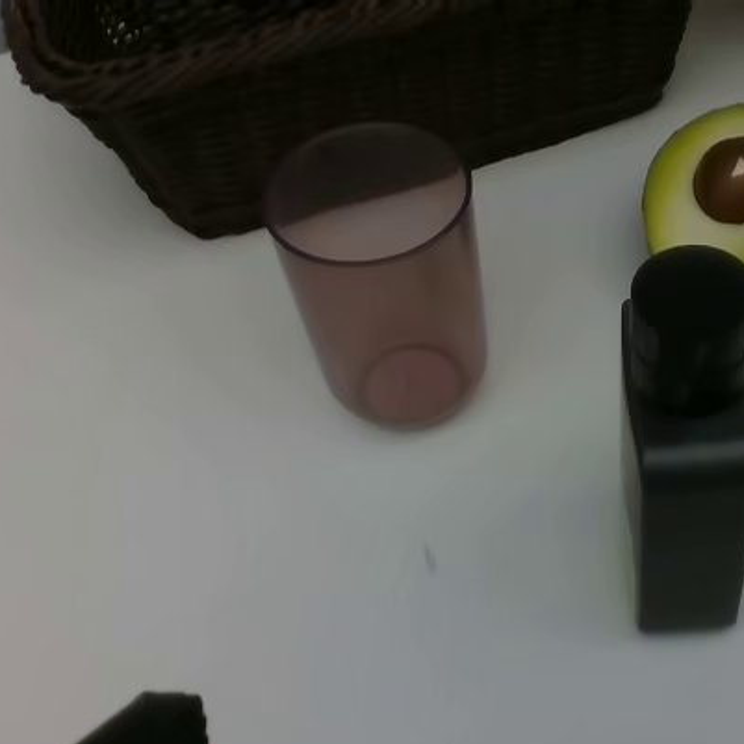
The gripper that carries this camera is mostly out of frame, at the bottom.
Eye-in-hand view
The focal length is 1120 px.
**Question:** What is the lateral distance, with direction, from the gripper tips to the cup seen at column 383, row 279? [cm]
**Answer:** left: 5.0 cm

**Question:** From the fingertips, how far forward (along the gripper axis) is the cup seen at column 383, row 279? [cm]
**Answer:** 23.9 cm

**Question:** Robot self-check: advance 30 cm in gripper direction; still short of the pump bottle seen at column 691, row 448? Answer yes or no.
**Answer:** no

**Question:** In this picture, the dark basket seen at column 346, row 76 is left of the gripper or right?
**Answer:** left

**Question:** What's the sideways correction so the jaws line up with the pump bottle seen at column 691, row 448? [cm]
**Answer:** right: 3.7 cm

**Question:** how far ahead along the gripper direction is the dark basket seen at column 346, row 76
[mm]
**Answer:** 368 mm

